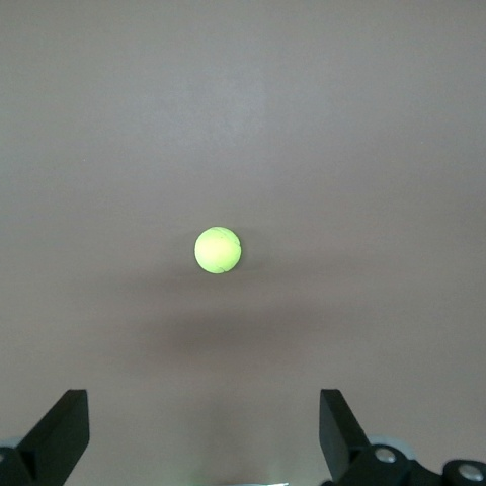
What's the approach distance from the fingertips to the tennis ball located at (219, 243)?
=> 38.0 cm
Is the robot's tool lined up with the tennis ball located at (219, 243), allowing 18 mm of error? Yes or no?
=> No
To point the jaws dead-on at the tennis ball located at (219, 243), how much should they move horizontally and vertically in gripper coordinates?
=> 0.5 cm to the left / 3.4 cm up
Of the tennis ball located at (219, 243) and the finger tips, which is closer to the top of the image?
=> The tennis ball located at (219, 243)
